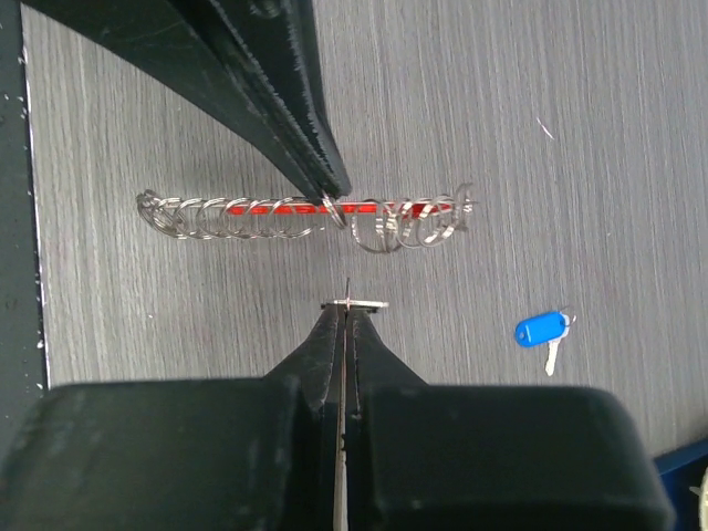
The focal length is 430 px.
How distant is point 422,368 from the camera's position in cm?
32.4

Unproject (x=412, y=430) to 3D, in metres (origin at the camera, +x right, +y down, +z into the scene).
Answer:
(0.004, 0.012, 0.032)

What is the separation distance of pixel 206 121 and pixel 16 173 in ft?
0.368

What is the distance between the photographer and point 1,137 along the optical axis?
246 millimetres

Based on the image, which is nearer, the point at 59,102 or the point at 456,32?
the point at 59,102

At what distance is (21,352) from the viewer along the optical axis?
24.7cm

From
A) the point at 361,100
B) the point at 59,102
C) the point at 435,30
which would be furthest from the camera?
the point at 435,30

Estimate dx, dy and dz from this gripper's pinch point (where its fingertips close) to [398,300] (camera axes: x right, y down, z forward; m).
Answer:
(0.034, 0.008, 0.170)

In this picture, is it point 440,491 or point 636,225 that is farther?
point 636,225

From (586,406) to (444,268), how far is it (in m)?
0.303

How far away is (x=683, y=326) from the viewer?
16.10 inches

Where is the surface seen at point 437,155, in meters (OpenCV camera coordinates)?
(0.063, -0.084, 0.332)

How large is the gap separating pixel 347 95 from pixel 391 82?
3.7cm

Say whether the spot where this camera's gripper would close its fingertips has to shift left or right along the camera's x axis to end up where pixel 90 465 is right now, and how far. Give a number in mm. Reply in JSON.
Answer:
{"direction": "left", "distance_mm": 16}

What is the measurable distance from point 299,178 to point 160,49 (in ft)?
0.194

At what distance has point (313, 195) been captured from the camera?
0.519ft

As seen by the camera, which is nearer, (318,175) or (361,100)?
(318,175)

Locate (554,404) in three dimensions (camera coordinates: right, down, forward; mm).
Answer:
(15, 11, 33)

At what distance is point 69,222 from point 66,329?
0.063 meters

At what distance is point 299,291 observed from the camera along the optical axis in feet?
0.976

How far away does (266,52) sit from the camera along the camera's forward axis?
0.111 metres

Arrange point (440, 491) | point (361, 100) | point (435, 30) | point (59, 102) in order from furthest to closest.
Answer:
point (435, 30)
point (361, 100)
point (59, 102)
point (440, 491)

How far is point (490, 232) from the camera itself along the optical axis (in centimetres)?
34.6

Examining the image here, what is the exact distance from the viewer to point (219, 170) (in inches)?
11.14

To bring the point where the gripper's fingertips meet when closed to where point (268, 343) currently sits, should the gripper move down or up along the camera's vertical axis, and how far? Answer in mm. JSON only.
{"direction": "down", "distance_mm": 35}

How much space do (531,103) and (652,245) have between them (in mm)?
178

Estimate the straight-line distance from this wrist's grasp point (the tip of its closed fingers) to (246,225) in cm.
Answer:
15.9
